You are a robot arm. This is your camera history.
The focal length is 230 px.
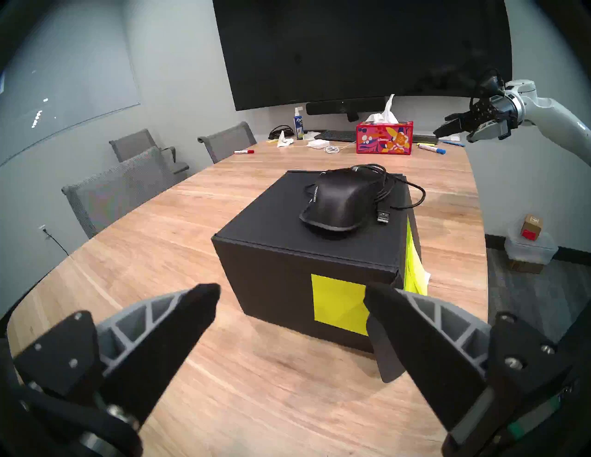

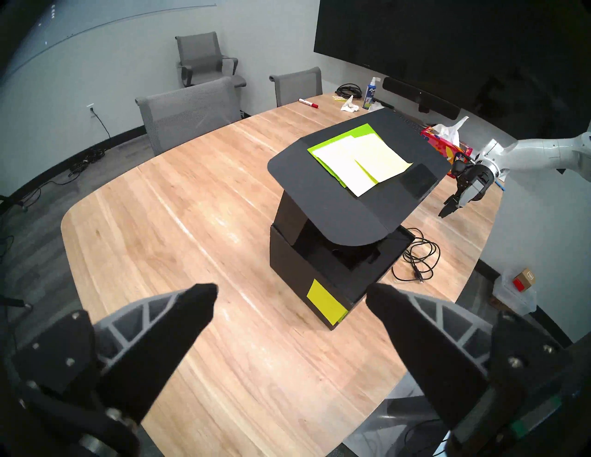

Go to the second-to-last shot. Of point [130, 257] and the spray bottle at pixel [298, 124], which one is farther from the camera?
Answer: the spray bottle at pixel [298, 124]
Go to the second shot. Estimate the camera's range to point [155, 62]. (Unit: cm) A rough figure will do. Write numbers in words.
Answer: one hundred eighty-six centimetres
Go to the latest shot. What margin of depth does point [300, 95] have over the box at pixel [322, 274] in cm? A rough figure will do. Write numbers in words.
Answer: ninety-five centimetres
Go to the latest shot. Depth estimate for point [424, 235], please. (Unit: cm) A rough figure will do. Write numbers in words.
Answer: sixty-seven centimetres
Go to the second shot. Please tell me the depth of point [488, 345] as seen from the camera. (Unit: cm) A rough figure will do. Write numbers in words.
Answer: five centimetres
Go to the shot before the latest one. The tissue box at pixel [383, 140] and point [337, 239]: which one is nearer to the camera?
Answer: point [337, 239]
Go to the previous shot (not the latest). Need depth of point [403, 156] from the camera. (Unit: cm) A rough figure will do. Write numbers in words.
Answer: eighty-seven centimetres
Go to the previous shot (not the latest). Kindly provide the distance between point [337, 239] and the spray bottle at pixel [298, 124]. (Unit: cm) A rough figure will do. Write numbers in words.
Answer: one hundred twenty-seven centimetres
